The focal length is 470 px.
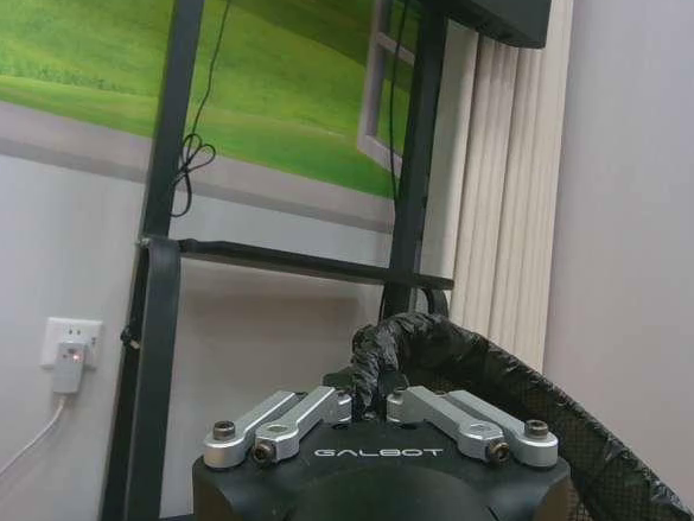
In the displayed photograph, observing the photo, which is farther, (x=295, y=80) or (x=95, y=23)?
(x=295, y=80)

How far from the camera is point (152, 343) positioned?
1.966 ft

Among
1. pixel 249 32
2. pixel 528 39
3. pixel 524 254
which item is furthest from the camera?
pixel 524 254

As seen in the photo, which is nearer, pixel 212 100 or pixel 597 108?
pixel 212 100

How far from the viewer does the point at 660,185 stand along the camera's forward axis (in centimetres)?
107.0

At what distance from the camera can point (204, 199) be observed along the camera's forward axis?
91.0 cm

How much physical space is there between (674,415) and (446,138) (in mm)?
775

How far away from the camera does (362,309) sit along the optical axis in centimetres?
109.8

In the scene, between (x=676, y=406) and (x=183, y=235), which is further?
(x=676, y=406)

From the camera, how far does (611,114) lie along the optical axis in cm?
118.0

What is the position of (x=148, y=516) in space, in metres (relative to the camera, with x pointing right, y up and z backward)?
(-0.245, -0.317, -0.562)

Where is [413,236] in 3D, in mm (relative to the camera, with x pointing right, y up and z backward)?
(142, 51, -1016)

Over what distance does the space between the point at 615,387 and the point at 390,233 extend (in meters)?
0.64

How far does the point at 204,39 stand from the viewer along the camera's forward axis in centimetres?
90.4

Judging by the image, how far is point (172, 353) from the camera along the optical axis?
23.96 inches

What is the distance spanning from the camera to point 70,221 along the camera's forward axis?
0.79 metres

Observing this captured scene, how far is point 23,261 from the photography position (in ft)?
2.48

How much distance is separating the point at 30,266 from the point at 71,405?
24.7cm

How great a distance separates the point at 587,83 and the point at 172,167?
1080 mm

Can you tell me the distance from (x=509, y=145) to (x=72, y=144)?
943 mm

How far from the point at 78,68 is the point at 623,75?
47.47 inches

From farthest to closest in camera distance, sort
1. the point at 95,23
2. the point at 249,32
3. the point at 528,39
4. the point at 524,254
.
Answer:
1. the point at 524,254
2. the point at 528,39
3. the point at 249,32
4. the point at 95,23

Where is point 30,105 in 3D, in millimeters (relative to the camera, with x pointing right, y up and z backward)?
(-519, 255, -759)
